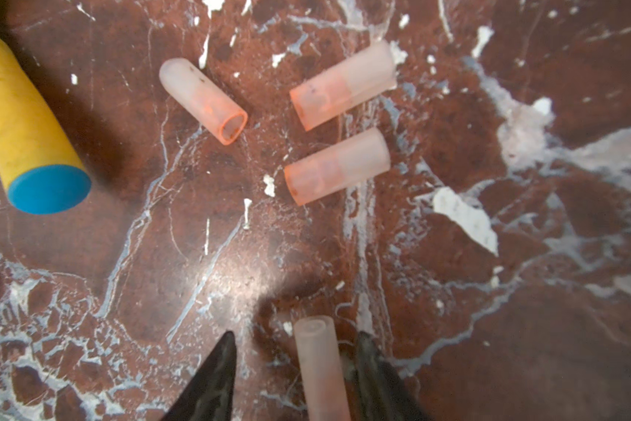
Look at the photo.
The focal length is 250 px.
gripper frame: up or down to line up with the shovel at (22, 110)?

Up.

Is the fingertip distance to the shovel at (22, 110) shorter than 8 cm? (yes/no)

No.

